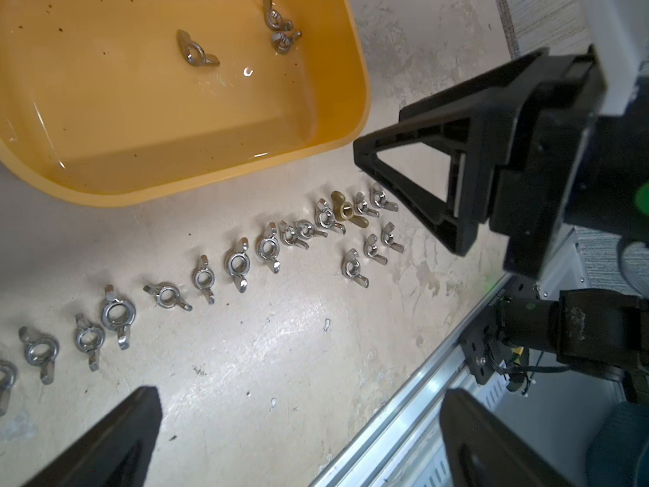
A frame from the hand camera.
point (227,237) distance from viewpoint:
24.1 cm
depth of point (611,370):
35.7 cm
proximity winner point (70,449) vs point (190,219):
Point (70,449)
point (220,267) depth from viewpoint:
23.6 cm
point (434,444) camera range:
36.3 cm
point (217,308)–point (227,237) distance:
5.4 cm
